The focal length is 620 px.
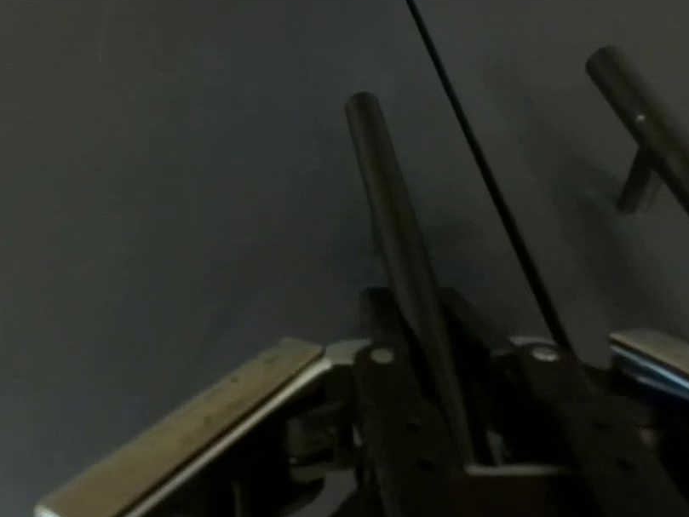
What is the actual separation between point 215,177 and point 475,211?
105 millimetres

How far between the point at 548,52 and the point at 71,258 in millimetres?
222

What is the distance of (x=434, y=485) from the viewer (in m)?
0.084

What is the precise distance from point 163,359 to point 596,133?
182 mm

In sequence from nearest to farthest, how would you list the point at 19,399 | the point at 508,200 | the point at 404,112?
the point at 19,399
the point at 508,200
the point at 404,112

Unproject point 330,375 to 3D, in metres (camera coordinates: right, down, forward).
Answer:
(-0.003, 0.023, 0.125)

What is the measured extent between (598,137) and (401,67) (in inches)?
3.72

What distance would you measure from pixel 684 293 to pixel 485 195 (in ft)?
0.236

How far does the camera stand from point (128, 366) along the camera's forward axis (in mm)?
198

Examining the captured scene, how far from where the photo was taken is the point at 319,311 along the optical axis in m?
0.205

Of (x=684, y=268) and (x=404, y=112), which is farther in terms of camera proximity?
(x=404, y=112)

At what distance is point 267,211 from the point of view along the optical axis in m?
0.239

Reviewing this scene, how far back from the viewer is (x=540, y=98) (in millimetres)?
266

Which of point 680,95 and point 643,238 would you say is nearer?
point 643,238

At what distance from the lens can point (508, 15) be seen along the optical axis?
0.311 metres

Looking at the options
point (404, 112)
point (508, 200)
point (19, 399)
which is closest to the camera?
point (19, 399)

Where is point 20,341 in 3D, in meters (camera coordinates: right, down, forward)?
(-0.111, 0.029, 0.208)

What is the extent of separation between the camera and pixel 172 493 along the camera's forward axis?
9.0 cm

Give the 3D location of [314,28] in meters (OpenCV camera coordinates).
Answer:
(-0.016, -0.119, 0.325)

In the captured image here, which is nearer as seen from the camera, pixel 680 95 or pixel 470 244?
pixel 470 244

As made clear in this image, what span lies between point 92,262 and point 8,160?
88mm

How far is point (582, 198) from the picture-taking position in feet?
0.741

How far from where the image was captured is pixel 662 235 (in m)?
0.211
